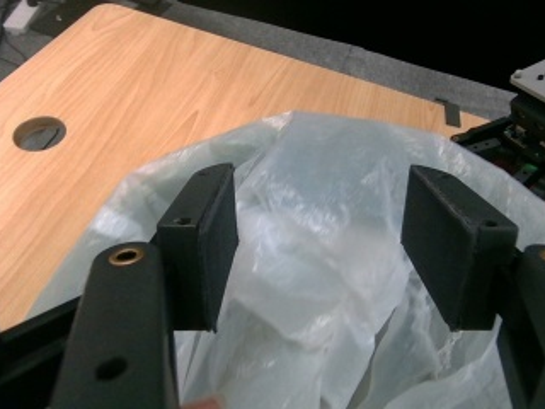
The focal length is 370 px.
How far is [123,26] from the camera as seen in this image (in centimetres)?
51.9

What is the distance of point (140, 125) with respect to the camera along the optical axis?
1.389 feet

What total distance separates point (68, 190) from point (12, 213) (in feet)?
0.161

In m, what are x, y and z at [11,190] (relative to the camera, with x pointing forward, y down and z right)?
(0.365, -0.014, -0.246)

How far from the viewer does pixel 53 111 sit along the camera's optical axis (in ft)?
1.391

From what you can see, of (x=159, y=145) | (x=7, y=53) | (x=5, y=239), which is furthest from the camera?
(x=7, y=53)

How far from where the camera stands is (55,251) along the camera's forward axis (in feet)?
1.098

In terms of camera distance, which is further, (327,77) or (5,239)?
(327,77)

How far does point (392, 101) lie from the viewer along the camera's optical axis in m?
0.485

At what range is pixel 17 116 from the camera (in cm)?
41.5

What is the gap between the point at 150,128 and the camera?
422 mm

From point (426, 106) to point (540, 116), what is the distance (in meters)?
0.239

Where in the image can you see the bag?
[322,171]

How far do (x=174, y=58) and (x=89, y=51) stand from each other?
0.105 meters

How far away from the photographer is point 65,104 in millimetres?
431

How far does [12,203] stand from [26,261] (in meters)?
0.065

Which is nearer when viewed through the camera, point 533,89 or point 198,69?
point 533,89

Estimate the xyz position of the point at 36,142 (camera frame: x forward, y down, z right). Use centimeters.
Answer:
(40.0, -6.5, -24.4)
